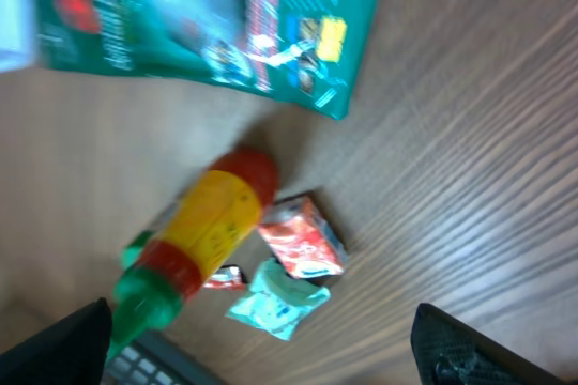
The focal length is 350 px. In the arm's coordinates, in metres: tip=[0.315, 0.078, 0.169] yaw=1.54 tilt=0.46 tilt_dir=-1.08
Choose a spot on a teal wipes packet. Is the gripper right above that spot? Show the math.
Teal wipes packet: at (275, 48)
Going straight down, the gripper lands at: (372, 90)
Gap right in the image ≈ -0.059 m
Gap up in the image ≈ 0.026 m
Image right, in the arm's axes = (cos(yaw), sin(yaw)) = (cos(1.54), sin(1.54)) = (0.031, 1.000)
Image up, in the arm's axes = (-sin(yaw), cos(yaw)) = (-1.000, 0.031)
Move = gap right × image right + gap up × image up = -0.059 × (0.031, 1.000) + 0.026 × (-1.000, 0.031) = (-0.028, -0.058) m
Target = tip + move = (0.315, 0.078) + (-0.028, -0.058) = (0.287, 0.020) m
Length of the move = √((-0.028)² + (-0.058)²) = 0.064 m
Lined up (within 0.02 m)? 0.064 ≥ 0.02, so no
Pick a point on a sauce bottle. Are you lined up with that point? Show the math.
Sauce bottle: at (225, 202)
Going straight down, the gripper lands at: (372, 90)
Gap right in the image ≈ -0.074 m
Gap up in the image ≈ -0.065 m
Image right, in the arm's axes = (cos(yaw), sin(yaw)) = (cos(1.54), sin(1.54)) = (0.031, 1.000)
Image up, in the arm's axes = (-sin(yaw), cos(yaw)) = (-1.000, 0.031)
Move = gap right × image right + gap up × image up = -0.074 × (0.031, 1.000) + (-0.065) × (-1.000, 0.031) = (0.063, -0.076) m
Target = tip + move = (0.315, 0.078) + (0.063, -0.076) = (0.378, 0.002) m
Length of the move = √(0.063² + (-0.076)²) = 0.099 m
Lined up (within 0.02 m)? 0.099 ≥ 0.02, so no
